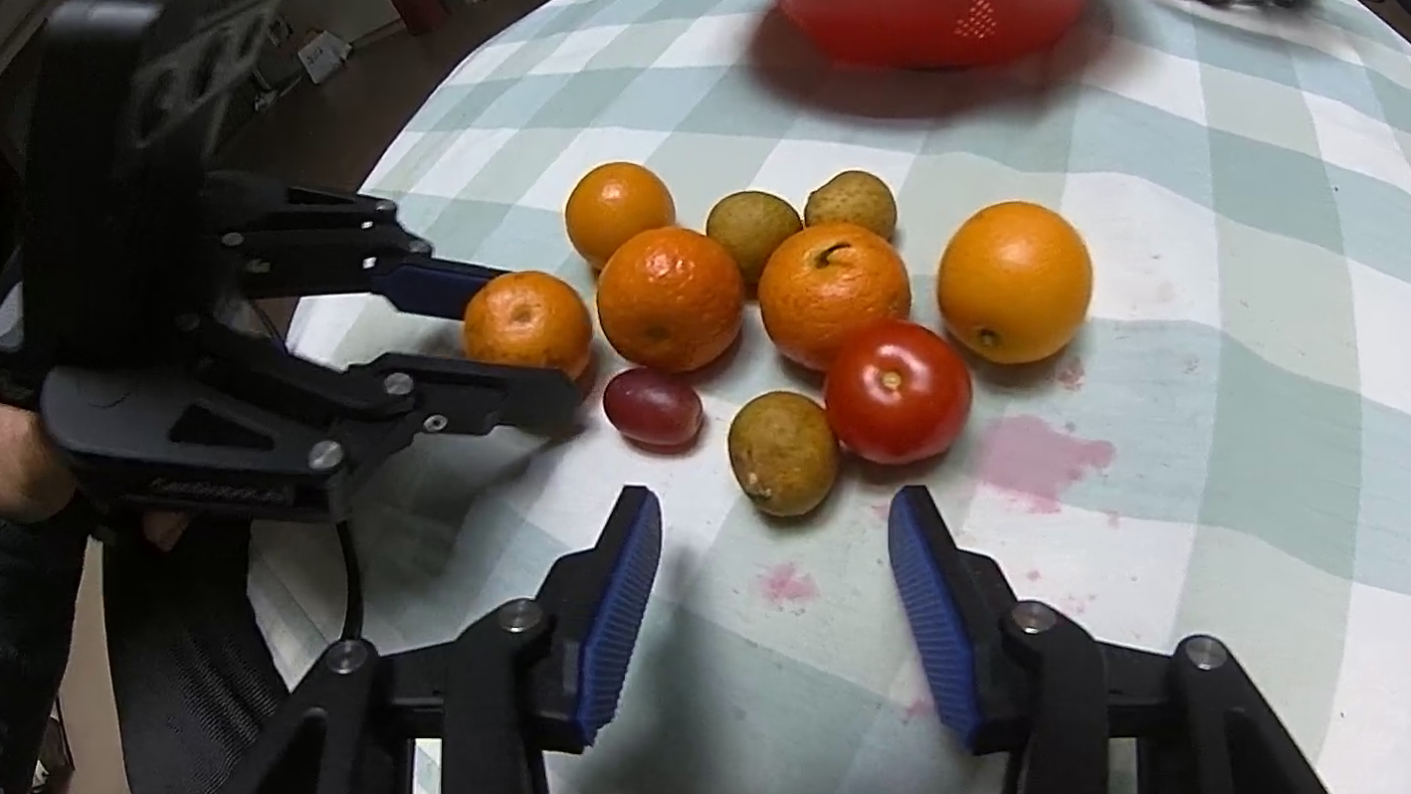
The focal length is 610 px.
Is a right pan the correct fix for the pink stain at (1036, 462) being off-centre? yes
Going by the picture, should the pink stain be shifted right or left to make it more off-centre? right
